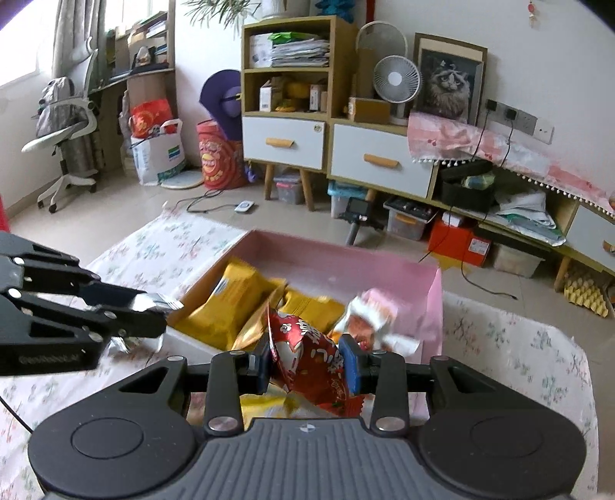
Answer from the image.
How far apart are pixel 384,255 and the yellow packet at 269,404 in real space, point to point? It comes to 21.9 centimetres.
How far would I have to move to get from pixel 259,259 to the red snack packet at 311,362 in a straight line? I get 28.6 centimetres.
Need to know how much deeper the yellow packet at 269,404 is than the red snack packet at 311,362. Roughly 8.5 centimetres farther from the camera.
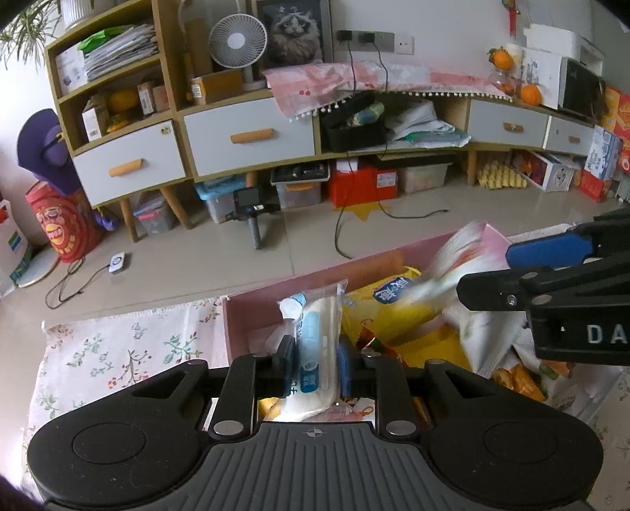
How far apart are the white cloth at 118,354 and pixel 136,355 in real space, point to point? It comes to 2.2 centimetres.
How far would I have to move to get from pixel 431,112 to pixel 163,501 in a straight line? I get 109.0 centimetres.
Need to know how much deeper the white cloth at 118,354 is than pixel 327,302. Roughly 6.7 centimetres farther from the camera.
